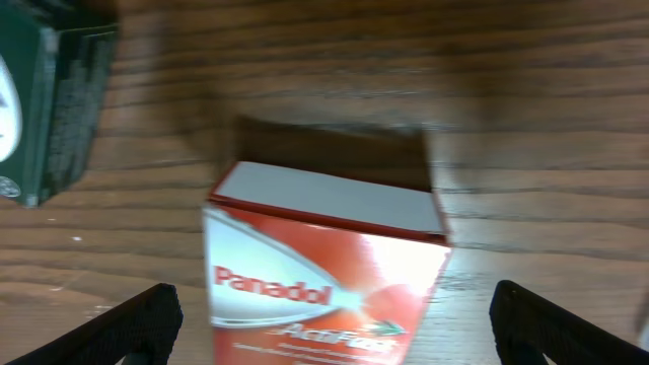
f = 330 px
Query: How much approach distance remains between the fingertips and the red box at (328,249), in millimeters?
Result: That'd be 6 mm.
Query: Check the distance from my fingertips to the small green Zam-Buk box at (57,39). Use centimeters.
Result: The gap is 9.7 cm.
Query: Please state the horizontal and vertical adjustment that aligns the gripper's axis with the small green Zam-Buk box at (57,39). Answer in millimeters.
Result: Shift 66 mm to the left and 69 mm up.
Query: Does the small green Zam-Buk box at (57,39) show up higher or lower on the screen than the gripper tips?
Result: In the picture, the small green Zam-Buk box at (57,39) appears higher than the gripper tips.
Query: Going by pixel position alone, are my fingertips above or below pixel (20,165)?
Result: The fingertips appear below pixel (20,165) in the frame.
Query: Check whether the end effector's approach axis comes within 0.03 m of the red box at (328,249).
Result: Yes
